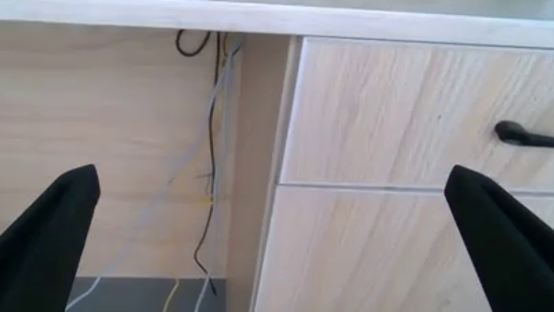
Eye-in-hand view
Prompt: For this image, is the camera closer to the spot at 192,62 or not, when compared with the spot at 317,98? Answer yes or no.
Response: No.

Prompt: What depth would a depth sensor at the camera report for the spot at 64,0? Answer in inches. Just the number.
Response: 8.9

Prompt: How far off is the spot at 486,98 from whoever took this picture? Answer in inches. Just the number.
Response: 12.3

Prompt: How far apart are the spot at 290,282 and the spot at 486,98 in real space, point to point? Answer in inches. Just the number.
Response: 9.7

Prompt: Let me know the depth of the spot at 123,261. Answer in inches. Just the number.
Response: 44.8

